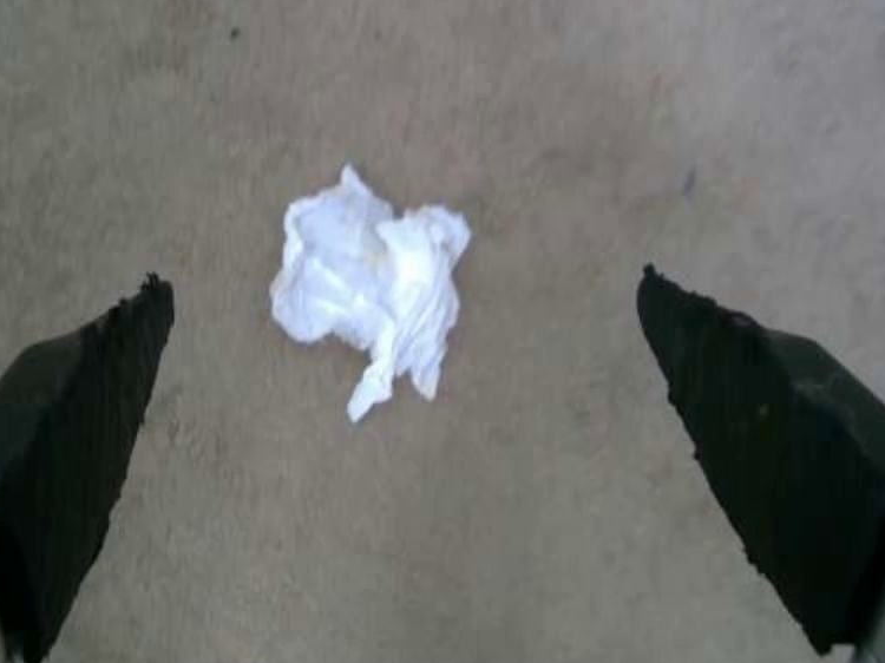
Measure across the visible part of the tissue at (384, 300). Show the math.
Physical size ≈ 10.2 cm
Opposite edges: (275, 278), (457, 315)
Size in pixels = √((457 − 275)² + (315 − 278)²) = 186 px
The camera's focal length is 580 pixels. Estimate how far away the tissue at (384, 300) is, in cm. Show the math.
Depth = focal length × physical size ÷ size in pixels = 580 × 10.2 ÷ 186 = 31.8 cm
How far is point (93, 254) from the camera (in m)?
0.34
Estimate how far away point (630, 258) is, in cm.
35.0
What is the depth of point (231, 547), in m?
0.30
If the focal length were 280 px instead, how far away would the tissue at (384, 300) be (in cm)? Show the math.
Depth = focal length × physical size ÷ size in pixels = 280 × 10.2 ÷ 186 = 15.4 cm
